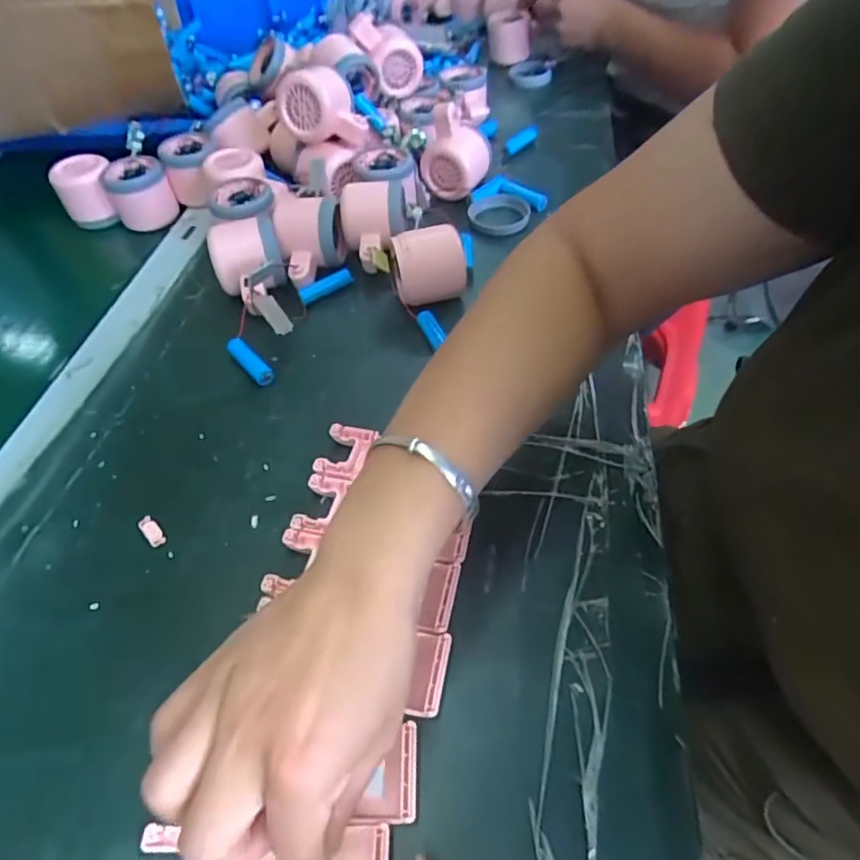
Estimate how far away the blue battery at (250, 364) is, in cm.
42.4
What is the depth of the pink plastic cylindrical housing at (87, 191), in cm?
55.9
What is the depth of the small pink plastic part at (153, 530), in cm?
34.0
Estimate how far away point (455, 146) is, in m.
0.529
